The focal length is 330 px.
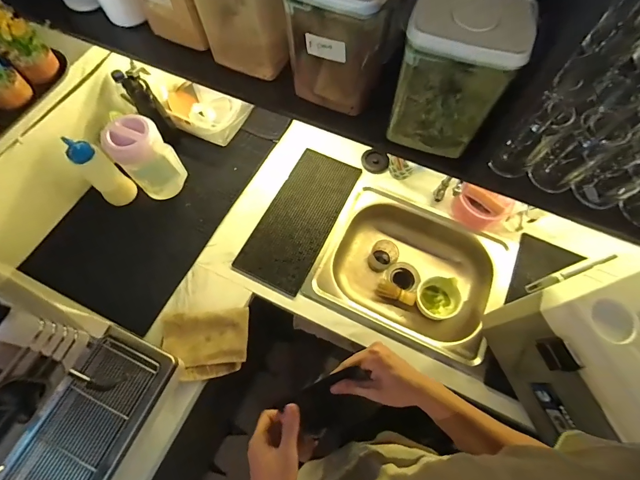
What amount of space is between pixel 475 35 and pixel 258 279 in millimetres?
686

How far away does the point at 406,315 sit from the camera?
0.954m

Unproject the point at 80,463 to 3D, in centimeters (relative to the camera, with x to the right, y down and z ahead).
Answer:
(-41.7, 38.9, 57.0)

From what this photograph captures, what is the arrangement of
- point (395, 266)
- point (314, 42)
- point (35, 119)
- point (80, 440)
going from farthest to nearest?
point (395, 266) → point (35, 119) → point (80, 440) → point (314, 42)

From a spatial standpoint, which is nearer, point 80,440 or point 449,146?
point 449,146

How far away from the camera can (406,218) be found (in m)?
1.018

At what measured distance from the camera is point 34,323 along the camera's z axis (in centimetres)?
37.9

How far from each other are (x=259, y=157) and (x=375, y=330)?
618mm

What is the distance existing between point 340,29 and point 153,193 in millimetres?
686

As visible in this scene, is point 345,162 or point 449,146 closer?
point 449,146

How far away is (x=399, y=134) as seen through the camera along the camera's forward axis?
0.532 m

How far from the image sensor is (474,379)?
769 millimetres

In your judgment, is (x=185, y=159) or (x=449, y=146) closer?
(x=449, y=146)

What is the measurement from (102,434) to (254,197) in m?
0.643

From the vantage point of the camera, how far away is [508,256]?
896 millimetres

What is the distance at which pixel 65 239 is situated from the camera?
896 mm

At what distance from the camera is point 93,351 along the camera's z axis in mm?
642

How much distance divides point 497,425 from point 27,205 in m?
1.085

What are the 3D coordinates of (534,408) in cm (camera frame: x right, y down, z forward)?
(44.2, 34.6, 67.5)

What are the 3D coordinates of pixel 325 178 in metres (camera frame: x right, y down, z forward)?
(0.017, -0.189, 1.002)

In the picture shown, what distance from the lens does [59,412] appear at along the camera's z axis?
1.957 feet

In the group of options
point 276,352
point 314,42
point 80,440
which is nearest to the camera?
point 314,42

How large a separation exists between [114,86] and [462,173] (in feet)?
3.023
